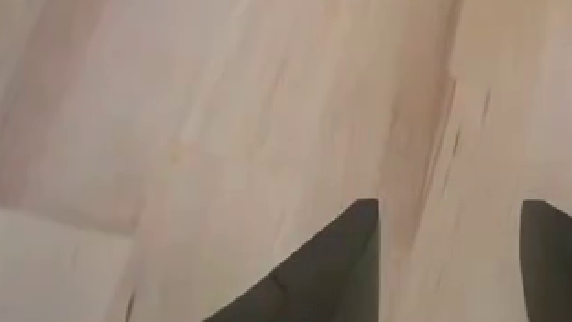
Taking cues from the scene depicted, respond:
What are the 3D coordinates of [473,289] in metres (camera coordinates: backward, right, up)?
(-0.223, 0.072, -0.050)

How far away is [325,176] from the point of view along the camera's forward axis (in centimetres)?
21.3

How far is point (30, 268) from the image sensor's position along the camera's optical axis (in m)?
0.186

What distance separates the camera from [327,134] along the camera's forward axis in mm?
214

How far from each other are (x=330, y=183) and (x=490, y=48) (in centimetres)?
9.4

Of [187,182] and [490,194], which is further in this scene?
[490,194]

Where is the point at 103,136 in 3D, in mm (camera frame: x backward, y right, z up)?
(-195, -54, 8)

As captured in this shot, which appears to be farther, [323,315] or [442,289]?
[442,289]

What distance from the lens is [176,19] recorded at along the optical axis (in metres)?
0.205

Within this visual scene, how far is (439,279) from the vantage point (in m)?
0.219

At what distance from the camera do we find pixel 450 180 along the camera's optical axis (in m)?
0.226

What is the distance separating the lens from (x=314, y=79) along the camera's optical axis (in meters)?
0.216

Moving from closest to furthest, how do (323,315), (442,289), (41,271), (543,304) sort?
1. (323,315)
2. (543,304)
3. (41,271)
4. (442,289)

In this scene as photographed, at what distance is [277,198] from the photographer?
8.14 inches

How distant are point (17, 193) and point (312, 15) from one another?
4.33 inches

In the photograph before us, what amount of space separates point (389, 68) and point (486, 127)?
0.049 meters

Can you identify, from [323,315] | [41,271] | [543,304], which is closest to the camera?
[323,315]

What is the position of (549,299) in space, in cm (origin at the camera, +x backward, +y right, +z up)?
(-8.7, 4.0, -2.1)

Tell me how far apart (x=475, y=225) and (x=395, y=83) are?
0.211 feet

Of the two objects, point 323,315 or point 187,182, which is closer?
point 323,315

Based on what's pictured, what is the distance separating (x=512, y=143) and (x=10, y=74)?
0.592 ft

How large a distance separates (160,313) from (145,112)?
0.062 metres

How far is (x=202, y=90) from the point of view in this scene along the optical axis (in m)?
0.205
